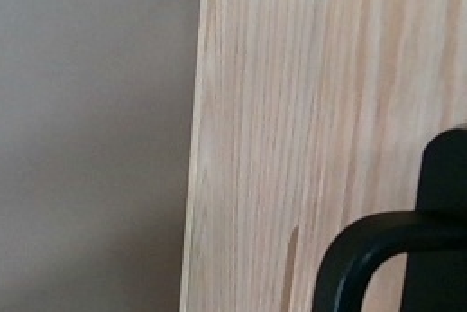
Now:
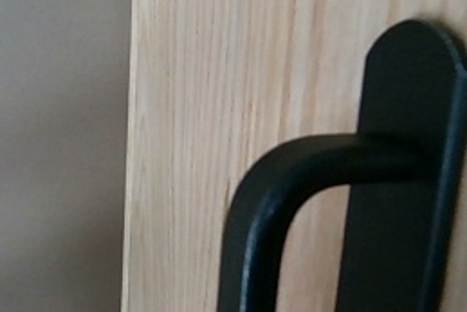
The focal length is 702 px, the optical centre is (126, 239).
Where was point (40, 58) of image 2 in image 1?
[114, 113]
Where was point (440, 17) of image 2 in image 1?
out of view
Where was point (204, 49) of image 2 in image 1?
[271, 118]
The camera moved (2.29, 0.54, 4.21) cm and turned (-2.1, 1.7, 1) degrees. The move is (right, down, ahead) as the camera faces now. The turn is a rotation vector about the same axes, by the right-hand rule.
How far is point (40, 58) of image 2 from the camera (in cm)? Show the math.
Match in image 1: (114, 113)
Lens distortion: small
Without the rotation = (114, 113) rotated by (2.1, -1.7, -1) degrees = (91, 87)
Shift in x = 91 − 40 = 51 px
Pixels from centre = 91 − 126 = -35 px
Depth = (focal length × move right − pixels from centre × move ahead) / shift = (702 × 2.29 − (-35) × 4.21) / 51 = (1607.58 − (-147.35)) / 51 = 1754.93 / 51 = 34.4 cm
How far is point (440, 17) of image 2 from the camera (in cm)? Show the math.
Match in image 1: out of view, so can't triangulate
Depth by eye ≈ 11.9 cm
